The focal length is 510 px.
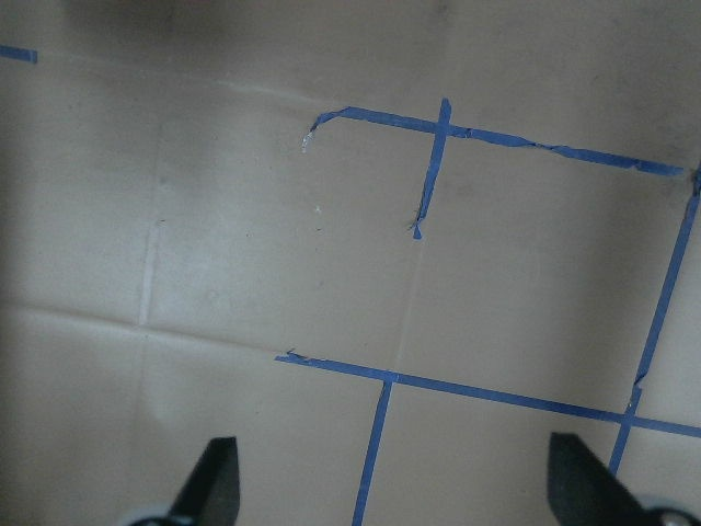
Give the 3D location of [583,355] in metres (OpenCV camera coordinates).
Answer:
(0.219, 0.093, 0.490)

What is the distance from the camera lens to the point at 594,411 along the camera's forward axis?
1.638 ft

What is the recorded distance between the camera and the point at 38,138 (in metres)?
0.47

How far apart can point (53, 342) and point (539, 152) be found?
1.647 ft

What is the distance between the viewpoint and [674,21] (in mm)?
436

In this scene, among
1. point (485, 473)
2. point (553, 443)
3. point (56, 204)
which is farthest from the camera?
point (485, 473)

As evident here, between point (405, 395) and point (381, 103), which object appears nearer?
point (381, 103)

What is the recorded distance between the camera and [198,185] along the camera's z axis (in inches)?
18.56

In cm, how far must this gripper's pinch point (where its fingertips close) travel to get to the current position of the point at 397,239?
32.6

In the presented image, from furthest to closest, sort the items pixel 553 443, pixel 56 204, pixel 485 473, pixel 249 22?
pixel 485 473 > pixel 56 204 > pixel 249 22 > pixel 553 443

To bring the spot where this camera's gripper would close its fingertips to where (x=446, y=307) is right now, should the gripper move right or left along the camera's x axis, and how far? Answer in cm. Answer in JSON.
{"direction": "right", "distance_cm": 7.5}

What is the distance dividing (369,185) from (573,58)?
0.21 m

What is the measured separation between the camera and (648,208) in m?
0.46

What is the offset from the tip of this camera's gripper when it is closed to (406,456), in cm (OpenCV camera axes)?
(4.0, 13.9, 35.3)

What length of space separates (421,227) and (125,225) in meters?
0.28

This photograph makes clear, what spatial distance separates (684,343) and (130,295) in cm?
53.6

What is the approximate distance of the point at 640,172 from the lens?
0.46 m

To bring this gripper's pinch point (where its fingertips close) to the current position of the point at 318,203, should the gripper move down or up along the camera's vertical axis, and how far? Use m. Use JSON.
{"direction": "up", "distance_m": 0.113}

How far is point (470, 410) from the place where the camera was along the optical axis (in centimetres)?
50.2

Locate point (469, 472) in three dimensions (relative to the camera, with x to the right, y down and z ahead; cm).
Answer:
(11.4, 21.7, 51.4)

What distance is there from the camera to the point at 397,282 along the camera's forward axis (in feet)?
1.58

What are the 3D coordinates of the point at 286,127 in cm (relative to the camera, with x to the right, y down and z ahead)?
(-6.4, -12.0, 46.0)

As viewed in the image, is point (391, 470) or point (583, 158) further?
point (391, 470)

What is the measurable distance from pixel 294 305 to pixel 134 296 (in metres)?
0.16

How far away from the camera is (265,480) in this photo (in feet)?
1.71

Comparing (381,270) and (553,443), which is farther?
(381,270)

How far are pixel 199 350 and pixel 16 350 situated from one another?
0.18m
